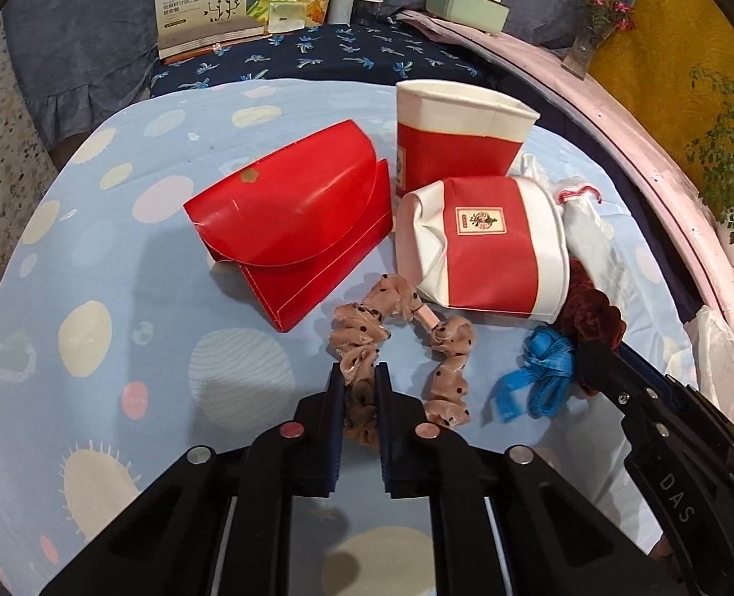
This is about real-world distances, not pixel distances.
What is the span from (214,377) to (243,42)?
61.1cm

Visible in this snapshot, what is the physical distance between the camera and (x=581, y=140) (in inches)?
17.21

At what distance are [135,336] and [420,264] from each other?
0.483 feet

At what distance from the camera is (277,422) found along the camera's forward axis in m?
0.12

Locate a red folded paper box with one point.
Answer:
[294, 218]

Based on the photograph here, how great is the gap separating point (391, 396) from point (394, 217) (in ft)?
0.37

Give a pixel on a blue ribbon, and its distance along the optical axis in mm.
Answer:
(538, 372), 140 mm

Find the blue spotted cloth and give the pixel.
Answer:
[86,268]

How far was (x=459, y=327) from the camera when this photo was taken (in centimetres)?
13.1

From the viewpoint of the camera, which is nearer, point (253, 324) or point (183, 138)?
point (253, 324)

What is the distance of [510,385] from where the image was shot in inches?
5.43

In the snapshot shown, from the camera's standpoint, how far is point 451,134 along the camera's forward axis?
0.13m

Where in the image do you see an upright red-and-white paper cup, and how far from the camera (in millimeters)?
(458, 134), 128 millimeters

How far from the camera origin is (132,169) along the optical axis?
0.18 meters

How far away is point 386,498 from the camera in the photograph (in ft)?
0.36

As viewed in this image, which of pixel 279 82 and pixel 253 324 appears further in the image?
pixel 279 82

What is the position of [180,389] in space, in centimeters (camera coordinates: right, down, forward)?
(-8.5, 4.3, 11.6)

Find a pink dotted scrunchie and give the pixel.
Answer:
(446,367)

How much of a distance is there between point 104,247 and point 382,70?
0.48 meters

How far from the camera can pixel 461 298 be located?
13.9 centimetres

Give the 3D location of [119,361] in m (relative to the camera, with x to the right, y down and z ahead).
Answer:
(-0.126, 0.033, 0.116)

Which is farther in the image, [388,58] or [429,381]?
[388,58]
